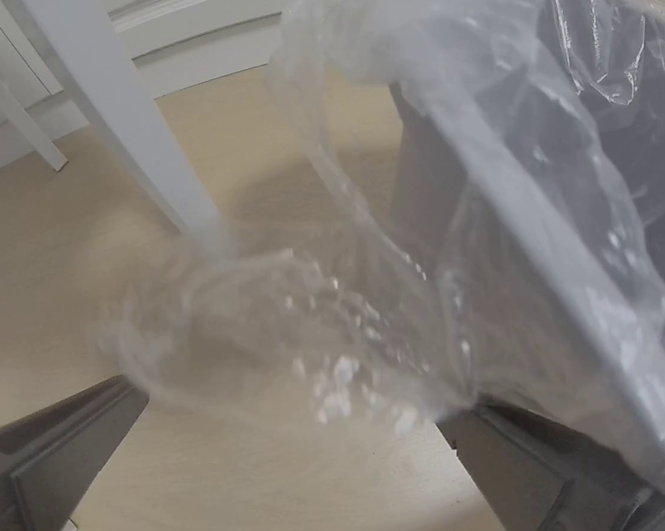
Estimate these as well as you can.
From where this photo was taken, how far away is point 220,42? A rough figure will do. That's 36 cm.
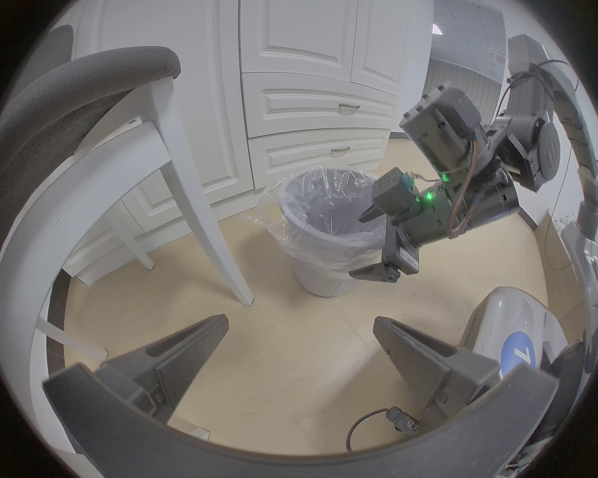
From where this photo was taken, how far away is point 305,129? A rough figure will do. That's 49 cm.
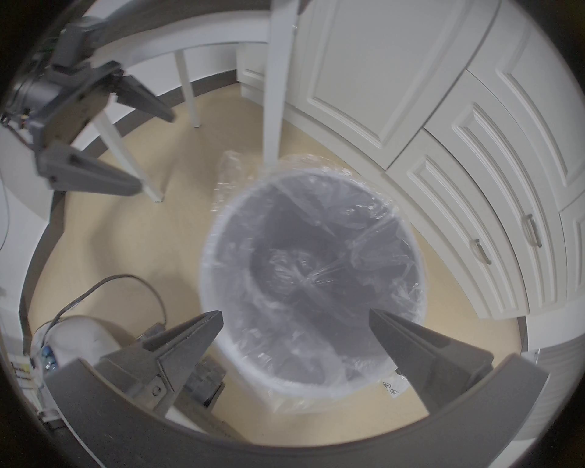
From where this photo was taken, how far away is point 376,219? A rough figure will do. That's 17 cm.
